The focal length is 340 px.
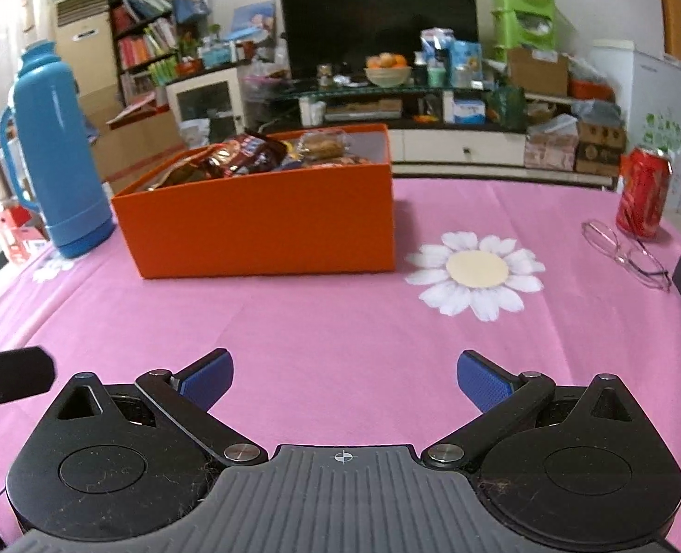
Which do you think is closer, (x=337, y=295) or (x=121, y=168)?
(x=337, y=295)

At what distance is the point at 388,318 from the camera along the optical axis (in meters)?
0.265

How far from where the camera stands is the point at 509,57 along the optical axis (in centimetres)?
126.8

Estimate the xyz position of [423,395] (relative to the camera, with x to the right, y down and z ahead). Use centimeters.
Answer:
(5.1, 7.4, 20.3)

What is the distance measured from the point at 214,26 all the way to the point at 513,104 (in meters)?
1.728

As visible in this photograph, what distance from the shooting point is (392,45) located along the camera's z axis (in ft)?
4.706

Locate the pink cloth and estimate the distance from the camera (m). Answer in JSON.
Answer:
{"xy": [332, 324], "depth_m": 0.266}

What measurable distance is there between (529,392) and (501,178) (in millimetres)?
1634

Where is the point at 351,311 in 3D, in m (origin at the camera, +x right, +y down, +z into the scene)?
(0.009, 0.027, 0.276)

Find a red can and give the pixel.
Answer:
(644, 194)

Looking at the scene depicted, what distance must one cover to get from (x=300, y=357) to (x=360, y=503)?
0.198 m

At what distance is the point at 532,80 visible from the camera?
124.3cm

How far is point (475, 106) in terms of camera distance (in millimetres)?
1306

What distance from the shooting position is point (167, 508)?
40mm

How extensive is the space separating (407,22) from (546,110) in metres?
0.792

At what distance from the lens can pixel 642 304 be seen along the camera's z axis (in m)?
0.229

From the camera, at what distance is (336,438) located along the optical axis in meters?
0.185

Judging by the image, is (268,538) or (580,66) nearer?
(268,538)
